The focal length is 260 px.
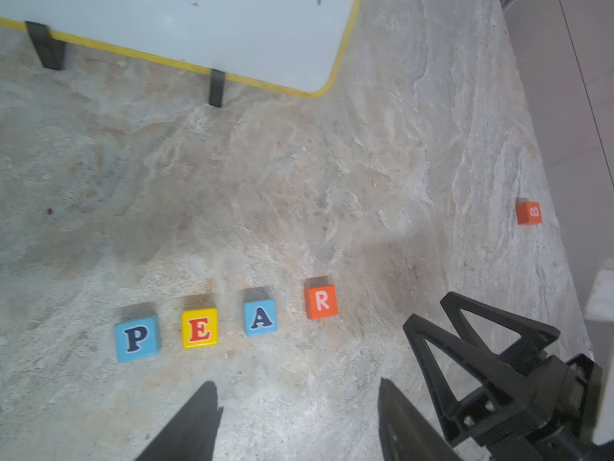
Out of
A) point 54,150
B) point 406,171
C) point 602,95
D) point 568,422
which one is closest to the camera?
point 568,422

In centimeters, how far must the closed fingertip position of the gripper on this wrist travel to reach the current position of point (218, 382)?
17.0

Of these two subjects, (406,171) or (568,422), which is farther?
(406,171)

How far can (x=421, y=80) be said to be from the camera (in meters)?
0.362

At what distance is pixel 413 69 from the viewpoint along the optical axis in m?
0.361

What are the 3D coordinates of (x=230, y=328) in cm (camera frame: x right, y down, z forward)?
(-7.2, 8.6, 23.5)

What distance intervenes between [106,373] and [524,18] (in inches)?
29.42

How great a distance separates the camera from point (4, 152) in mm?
201

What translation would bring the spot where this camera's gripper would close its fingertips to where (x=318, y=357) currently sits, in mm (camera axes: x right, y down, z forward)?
(13, 67, 164)

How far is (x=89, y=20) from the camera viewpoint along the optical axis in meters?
0.217

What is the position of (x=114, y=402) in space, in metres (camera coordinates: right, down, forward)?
(-0.154, 0.129, 0.198)

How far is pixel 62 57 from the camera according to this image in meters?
0.224

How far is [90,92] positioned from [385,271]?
1.086ft

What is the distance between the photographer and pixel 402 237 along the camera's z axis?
313 millimetres

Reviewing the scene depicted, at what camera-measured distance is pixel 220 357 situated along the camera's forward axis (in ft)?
0.750

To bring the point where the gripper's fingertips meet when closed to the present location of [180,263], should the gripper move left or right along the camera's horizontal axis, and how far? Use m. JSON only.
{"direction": "left", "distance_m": 0.113}

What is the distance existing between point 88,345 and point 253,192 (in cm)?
18.2

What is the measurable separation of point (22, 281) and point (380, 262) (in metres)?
0.321

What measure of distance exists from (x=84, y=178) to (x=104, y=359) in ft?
0.466

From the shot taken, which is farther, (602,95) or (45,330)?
(602,95)

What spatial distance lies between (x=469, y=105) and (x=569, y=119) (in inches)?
10.55

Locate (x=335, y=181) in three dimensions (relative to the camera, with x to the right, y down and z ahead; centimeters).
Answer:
(3.2, -5.1, 29.5)

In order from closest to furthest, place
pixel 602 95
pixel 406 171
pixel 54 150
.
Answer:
pixel 54 150
pixel 406 171
pixel 602 95

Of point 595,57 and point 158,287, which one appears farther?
point 595,57

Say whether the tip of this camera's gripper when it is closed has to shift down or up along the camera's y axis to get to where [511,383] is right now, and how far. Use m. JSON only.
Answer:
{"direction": "down", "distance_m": 0.029}

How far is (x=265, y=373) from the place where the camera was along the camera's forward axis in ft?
0.784

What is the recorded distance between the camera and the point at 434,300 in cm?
31.5
